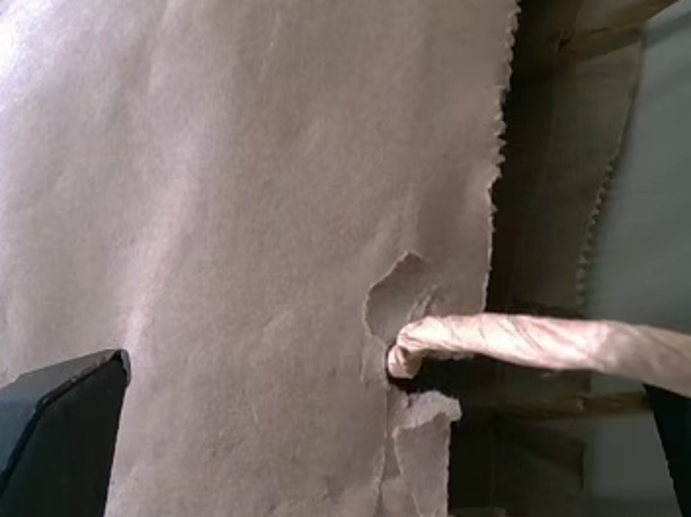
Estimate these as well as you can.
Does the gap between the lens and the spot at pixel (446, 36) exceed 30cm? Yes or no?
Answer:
no
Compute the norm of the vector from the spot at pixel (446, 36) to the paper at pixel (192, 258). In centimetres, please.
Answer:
5.5cm
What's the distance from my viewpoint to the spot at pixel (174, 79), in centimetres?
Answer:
14.6cm
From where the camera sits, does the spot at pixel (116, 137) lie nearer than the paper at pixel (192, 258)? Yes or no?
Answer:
no
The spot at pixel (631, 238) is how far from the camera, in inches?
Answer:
5.6in
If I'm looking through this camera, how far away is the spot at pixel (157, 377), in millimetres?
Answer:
122mm
